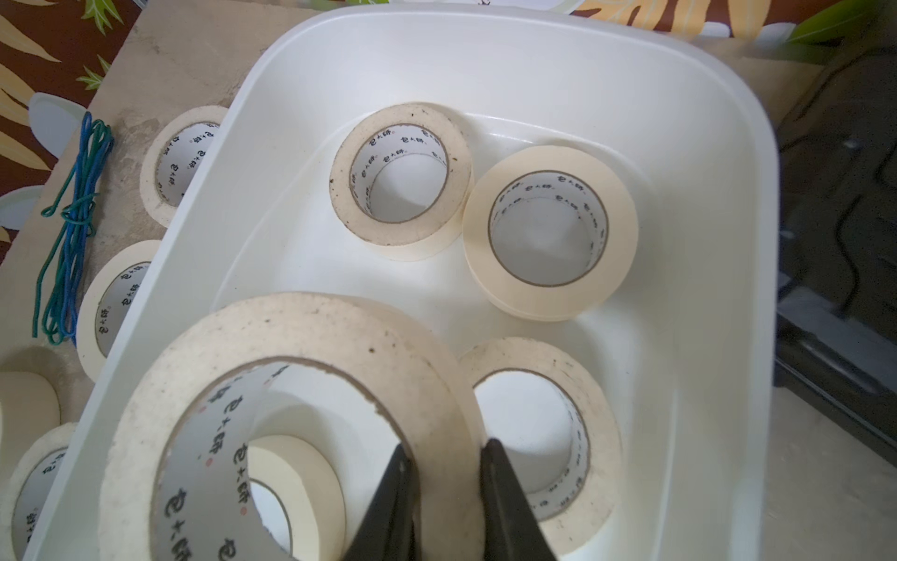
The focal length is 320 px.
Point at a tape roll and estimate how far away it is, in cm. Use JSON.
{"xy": [549, 215], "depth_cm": 25.5}
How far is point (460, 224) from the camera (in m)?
0.248
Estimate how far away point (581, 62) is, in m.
0.203
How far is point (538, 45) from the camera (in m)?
0.204
